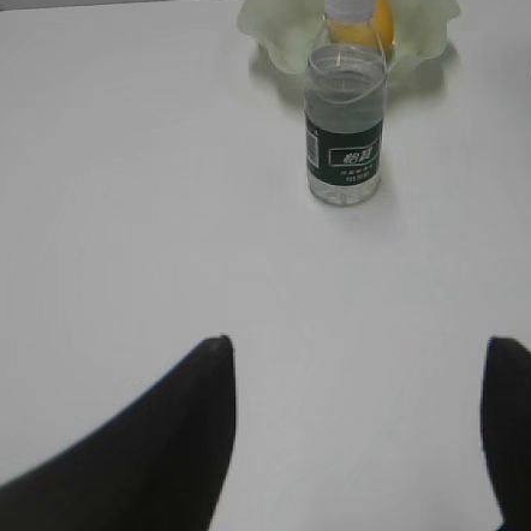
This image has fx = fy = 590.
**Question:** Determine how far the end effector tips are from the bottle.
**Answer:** About 11.7 inches

